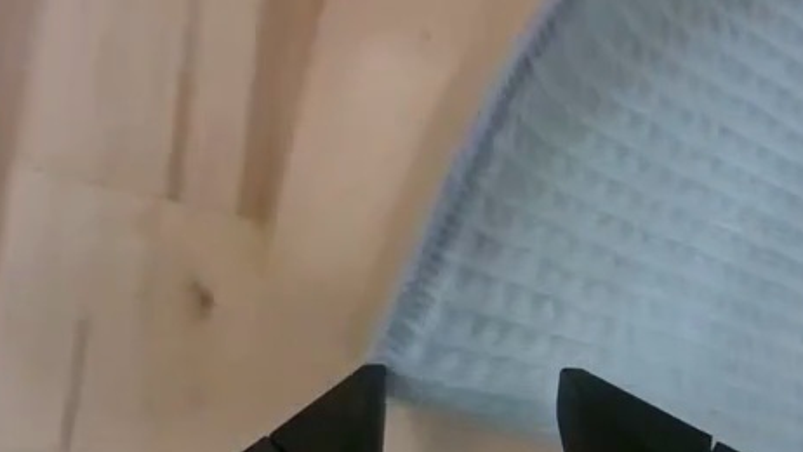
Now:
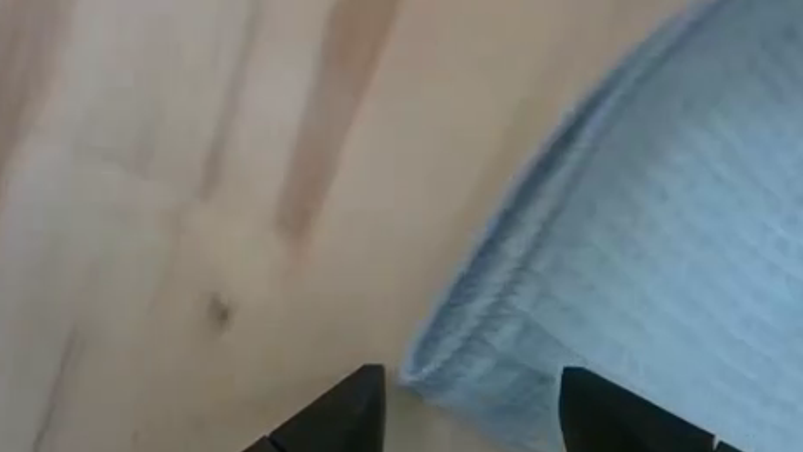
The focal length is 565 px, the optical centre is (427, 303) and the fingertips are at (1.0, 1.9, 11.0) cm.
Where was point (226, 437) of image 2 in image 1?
[229, 421]
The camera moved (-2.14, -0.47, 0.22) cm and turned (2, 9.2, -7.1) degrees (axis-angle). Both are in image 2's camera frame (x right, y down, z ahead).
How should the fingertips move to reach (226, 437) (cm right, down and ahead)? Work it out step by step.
Match in image 1: (229, 421)
Lens distortion: small
With the camera's turn undone = (229, 421) rotated by (-2, -9.2, 7.1) degrees = (102, 418)
Disparity in x = 102 − 226 = -124 px
Pixels from centre = 102 − 427 = -325 px
Depth = (focal length × move right − pixels from centre × move ahead) / disparity = (565 × (-2.14) − (-325) × 0.22) / (-124) = (-1209.1 − (-71.5)) / (-124) = -1137.6 / (-124) = 9.2 cm
Right of the camera = (x − centre x) × depth / focal length = (226 − 427) × 9.2 / 565 = -3.3 cm
Down from the camera = (y − centre y) × depth / focal length = (437 − 303) × 9.2 / 565 = 2.2 cm
Offset = (right, down, depth) − fingertips = (-3.3, 2.2, 9.2) − (1.0, 1.9, 11.0) = (-4.3, 0.3, -1.8) cm
Between the fingers? maybe
